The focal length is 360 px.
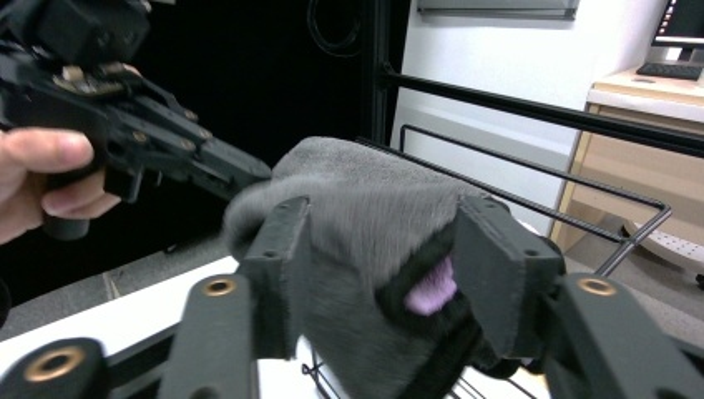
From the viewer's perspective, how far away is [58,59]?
0.593 feet

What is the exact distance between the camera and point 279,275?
7.6 cm

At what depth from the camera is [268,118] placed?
1.447m

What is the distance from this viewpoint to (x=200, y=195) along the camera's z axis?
1.486 metres

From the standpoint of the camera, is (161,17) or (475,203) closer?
(475,203)

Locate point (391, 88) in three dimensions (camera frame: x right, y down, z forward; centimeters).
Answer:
(16.3, -45.4, 148.6)

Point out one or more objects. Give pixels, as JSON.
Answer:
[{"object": "cloth", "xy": [366, 195]}]

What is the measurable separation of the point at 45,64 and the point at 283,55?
128.9 cm

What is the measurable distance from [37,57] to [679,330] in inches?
66.87

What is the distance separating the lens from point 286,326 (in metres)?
0.078

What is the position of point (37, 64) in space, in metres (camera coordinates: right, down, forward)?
(-0.156, -0.067, 0.179)

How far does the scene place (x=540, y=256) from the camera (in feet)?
0.237

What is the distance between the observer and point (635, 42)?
4.117 feet

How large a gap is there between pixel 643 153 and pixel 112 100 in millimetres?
1404

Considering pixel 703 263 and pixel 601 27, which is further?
pixel 703 263

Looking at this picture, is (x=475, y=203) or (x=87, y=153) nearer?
(x=475, y=203)

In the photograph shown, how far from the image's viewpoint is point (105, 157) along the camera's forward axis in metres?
0.189

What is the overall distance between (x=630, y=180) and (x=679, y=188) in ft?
0.411
